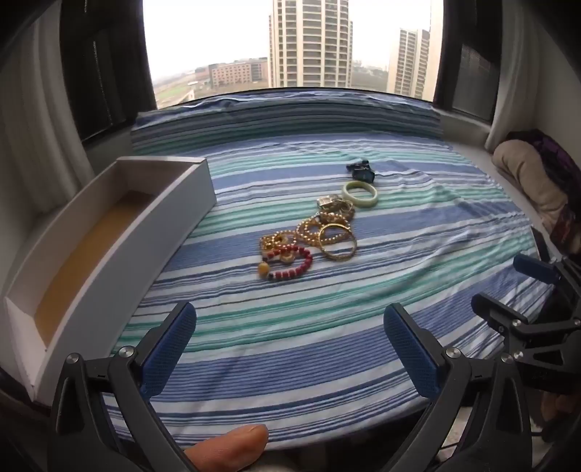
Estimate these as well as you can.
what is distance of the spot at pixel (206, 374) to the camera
220 millimetres
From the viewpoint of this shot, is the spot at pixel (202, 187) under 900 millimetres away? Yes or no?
Yes
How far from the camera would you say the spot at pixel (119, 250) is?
231 millimetres
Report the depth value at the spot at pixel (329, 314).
278 millimetres
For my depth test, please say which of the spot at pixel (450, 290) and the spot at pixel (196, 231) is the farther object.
The spot at pixel (196, 231)
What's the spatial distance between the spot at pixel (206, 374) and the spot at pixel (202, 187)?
308 millimetres
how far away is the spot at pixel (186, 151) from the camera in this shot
626 millimetres
